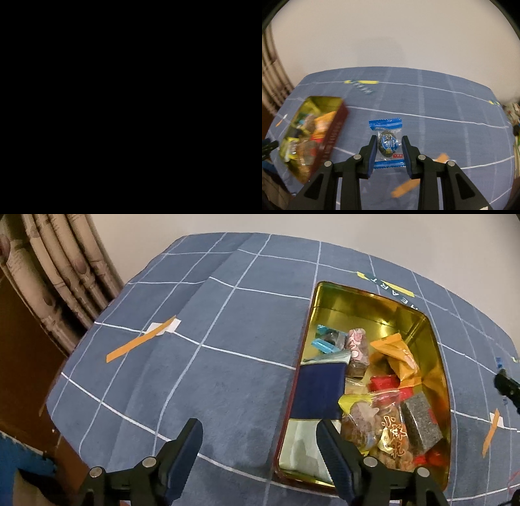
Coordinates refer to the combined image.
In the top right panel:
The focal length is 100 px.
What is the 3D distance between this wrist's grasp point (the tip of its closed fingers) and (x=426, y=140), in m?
0.108

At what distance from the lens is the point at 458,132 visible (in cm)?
19.9

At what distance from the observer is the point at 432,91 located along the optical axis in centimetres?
29.3

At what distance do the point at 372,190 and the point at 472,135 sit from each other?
0.874ft

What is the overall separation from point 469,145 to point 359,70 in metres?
0.490

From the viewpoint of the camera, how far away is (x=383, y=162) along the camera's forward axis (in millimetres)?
102

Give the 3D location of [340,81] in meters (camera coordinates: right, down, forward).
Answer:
(-0.208, -0.127, 0.371)

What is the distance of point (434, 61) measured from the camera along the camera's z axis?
1.108ft

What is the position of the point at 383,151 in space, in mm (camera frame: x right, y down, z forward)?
(-6, 44, 103)

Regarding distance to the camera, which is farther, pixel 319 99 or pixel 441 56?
pixel 441 56

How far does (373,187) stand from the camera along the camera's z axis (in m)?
0.145

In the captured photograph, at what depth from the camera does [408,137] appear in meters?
0.207

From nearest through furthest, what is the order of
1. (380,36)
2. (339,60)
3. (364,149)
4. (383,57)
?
(364,149), (380,36), (383,57), (339,60)

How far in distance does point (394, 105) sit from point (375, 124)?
154 millimetres

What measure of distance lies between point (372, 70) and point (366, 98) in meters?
0.177

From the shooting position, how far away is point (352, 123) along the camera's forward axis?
9.42 inches

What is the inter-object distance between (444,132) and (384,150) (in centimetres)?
16.9

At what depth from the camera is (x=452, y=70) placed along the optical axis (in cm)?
33.9

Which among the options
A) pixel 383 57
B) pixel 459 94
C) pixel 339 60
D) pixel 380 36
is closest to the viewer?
pixel 459 94

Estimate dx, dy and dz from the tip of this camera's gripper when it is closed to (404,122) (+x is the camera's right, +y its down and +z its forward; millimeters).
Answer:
(36, -12, 103)

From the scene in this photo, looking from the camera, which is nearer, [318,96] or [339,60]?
[318,96]

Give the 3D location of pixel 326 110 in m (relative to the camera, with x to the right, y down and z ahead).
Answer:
(-0.201, -0.005, 0.274)

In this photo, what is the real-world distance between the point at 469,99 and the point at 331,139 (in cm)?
43.3

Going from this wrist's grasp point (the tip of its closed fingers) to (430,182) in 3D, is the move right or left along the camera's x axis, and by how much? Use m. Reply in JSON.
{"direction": "right", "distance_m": 0.026}

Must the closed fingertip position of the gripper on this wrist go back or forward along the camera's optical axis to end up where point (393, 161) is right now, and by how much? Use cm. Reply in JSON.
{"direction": "back", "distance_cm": 2.7}

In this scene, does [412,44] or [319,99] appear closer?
[319,99]

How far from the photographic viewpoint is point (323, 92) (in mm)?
339
